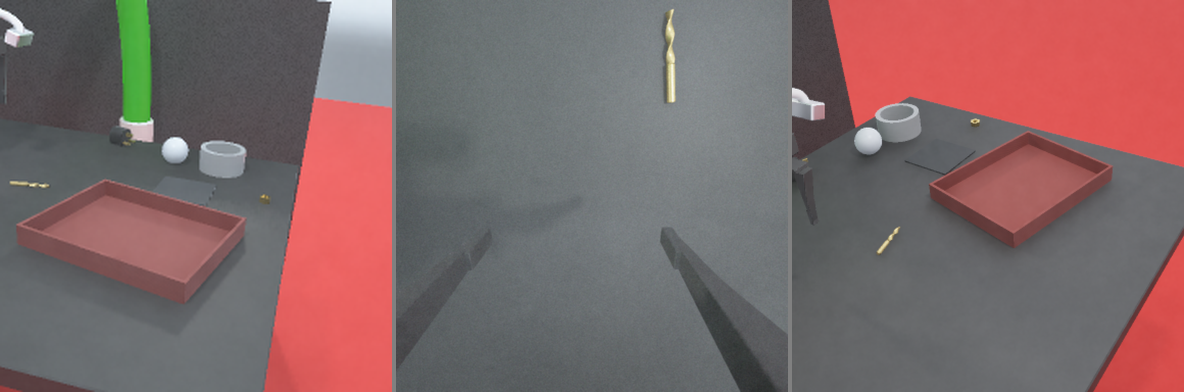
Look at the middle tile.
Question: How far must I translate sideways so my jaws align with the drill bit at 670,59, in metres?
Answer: 0.077 metres right

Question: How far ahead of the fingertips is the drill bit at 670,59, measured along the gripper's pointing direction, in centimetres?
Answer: Roughly 10.9 centimetres

